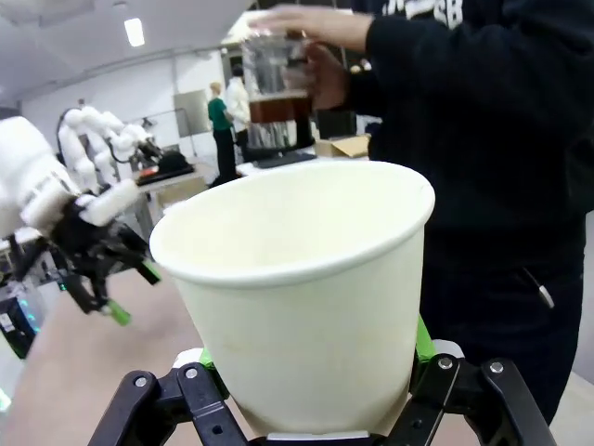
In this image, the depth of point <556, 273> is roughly 326 mm.
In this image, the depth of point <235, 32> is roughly 5603 mm.
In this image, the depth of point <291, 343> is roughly 73 mm.
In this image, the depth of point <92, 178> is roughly 1775 mm.
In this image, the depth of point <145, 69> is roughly 5245 mm.
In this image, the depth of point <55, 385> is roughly 398 mm.
